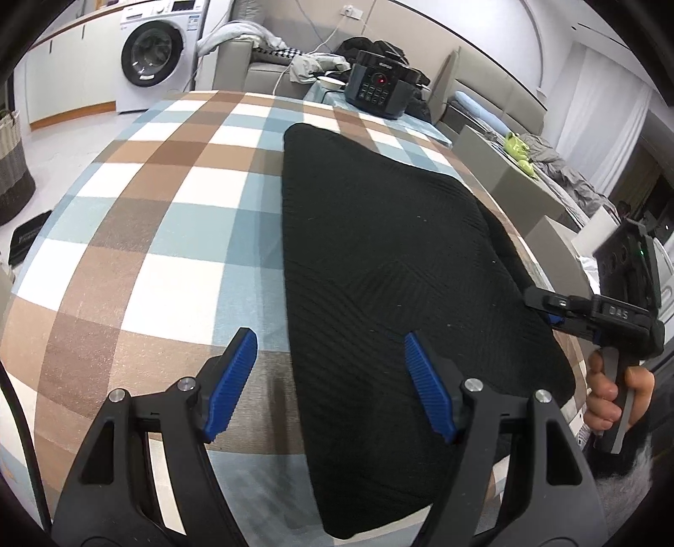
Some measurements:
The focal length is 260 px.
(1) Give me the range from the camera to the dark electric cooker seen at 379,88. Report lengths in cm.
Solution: 82.5 centimeters
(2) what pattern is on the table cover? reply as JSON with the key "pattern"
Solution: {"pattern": "checked"}
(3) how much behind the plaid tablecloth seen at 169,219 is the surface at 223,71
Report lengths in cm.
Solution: 97.2 centimeters
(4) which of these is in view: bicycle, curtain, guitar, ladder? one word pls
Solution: curtain
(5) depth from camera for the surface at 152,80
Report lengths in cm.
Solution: 119.7 centimeters
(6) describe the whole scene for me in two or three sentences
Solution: A black piece of knit fabric, probably a garment, lies spread over a table with a checked cover, with gripper jaws in the foreground. At the right, a hand holds a second black gripper device at the fabric's edge. The room behind has a washing machine, some seating with clothes piled on it, and a white curtain.
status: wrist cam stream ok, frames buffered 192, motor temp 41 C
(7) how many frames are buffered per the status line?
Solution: There are 192 frames buffered.
